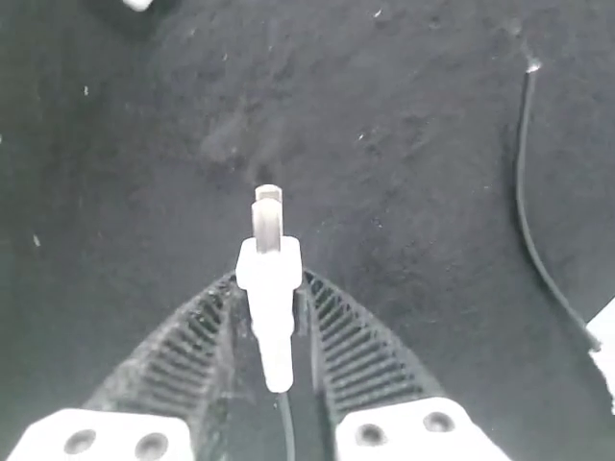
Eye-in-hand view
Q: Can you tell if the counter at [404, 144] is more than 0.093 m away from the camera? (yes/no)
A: yes
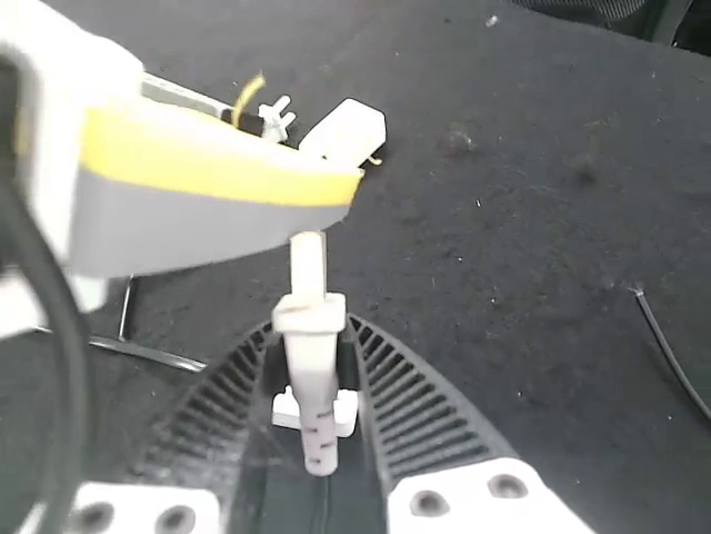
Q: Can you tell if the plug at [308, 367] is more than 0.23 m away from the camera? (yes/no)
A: no
